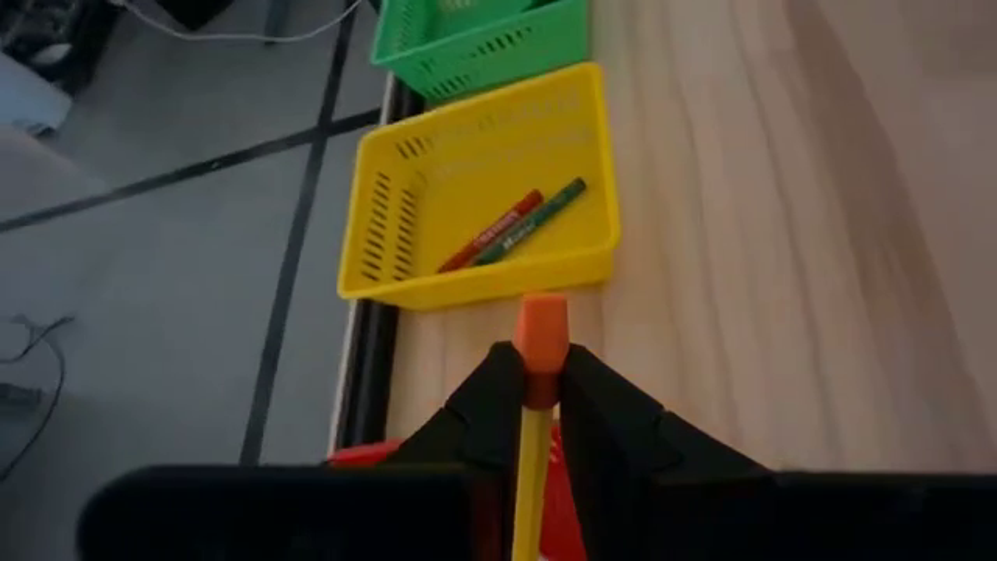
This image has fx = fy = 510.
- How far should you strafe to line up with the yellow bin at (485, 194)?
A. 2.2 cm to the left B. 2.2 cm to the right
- A
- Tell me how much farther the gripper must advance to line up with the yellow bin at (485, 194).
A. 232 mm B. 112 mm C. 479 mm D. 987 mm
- A
